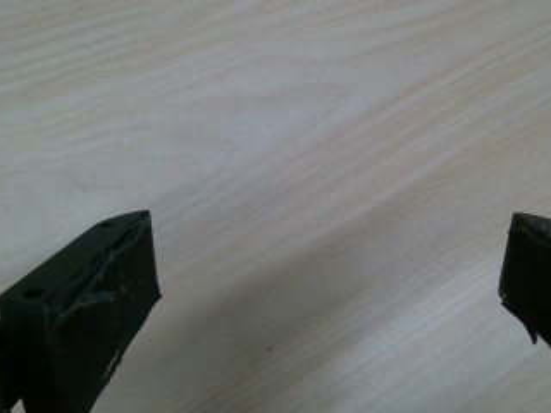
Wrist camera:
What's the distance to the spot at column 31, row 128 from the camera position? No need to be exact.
145 mm from the camera.
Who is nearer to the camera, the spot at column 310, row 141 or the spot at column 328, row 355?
That's the spot at column 328, row 355.
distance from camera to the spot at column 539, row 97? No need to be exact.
176 mm.
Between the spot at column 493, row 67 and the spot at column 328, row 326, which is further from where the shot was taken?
I think the spot at column 493, row 67.
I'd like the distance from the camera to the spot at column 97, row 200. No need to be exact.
It's about 140 mm away.
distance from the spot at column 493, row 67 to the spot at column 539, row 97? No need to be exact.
approx 27 mm
